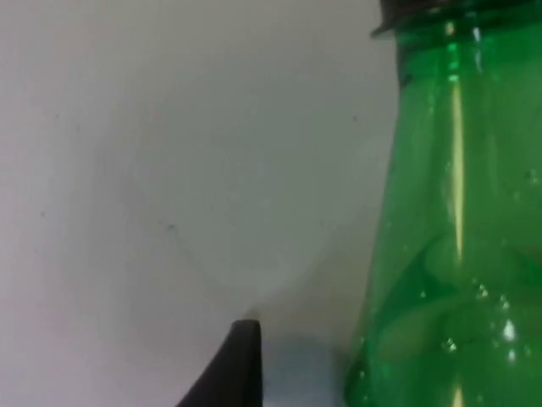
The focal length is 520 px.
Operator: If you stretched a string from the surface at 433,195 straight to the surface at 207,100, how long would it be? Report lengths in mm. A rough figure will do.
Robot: 52
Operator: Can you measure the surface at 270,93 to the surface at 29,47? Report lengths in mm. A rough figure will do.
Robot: 50
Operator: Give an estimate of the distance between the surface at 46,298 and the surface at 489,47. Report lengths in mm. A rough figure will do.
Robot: 108
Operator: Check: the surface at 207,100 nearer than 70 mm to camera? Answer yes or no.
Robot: no
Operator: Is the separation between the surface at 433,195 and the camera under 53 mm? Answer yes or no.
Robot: no
